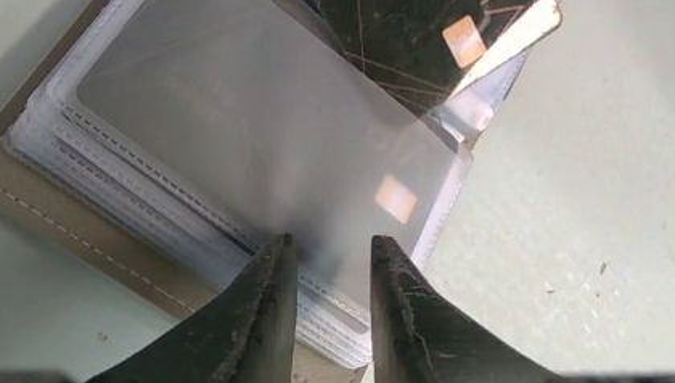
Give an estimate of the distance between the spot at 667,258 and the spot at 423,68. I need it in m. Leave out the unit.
0.13
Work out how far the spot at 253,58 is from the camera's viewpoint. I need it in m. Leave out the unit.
0.15
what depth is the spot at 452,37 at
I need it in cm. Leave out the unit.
17
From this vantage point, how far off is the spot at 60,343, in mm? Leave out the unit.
146
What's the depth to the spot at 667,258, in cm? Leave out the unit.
24
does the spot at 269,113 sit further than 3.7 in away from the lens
Yes
